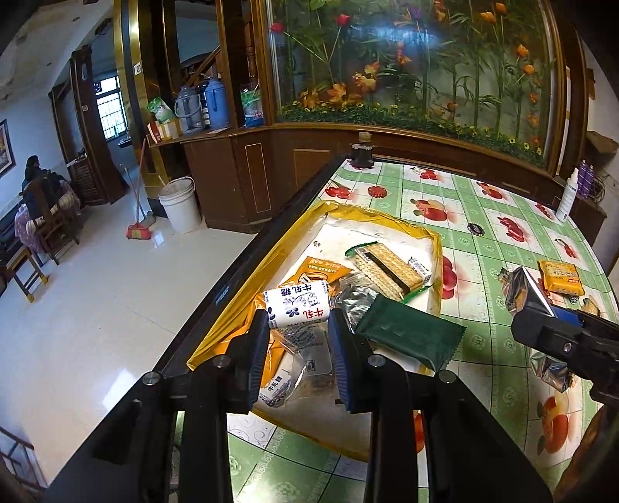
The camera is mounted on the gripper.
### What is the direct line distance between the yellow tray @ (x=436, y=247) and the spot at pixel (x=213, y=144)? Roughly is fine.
Best guess: 142 centimetres.

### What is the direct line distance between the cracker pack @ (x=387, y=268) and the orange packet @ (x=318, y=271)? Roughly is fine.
Best guess: 8 centimetres.

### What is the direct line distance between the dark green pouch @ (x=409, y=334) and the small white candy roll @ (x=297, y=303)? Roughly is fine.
Best guess: 12 centimetres.

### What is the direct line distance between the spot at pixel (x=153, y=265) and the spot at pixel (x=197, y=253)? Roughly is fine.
Best guess: 37 centimetres.

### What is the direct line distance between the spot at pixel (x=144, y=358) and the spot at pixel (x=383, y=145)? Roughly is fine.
Best guess: 170 centimetres.

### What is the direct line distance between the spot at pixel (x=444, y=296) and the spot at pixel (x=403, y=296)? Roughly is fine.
Best guess: 7 centimetres.

